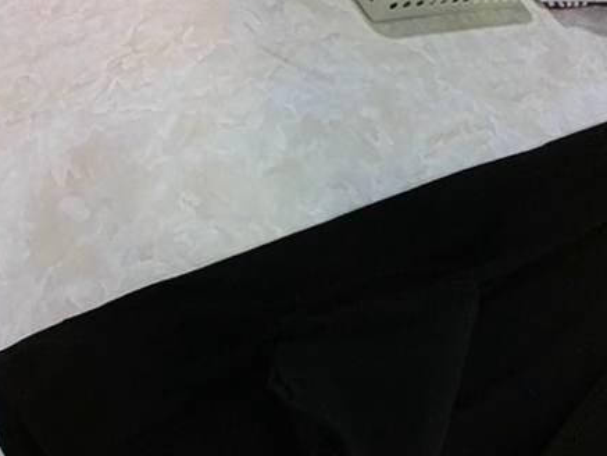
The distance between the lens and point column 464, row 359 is 28.9 centimetres.
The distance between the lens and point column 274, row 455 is 24.9 centimetres.
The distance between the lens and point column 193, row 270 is 29.1 centimetres.
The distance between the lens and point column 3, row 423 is 22.9 centimetres.
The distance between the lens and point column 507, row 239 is 33.0 centimetres.
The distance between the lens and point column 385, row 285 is 29.9 centimetres.
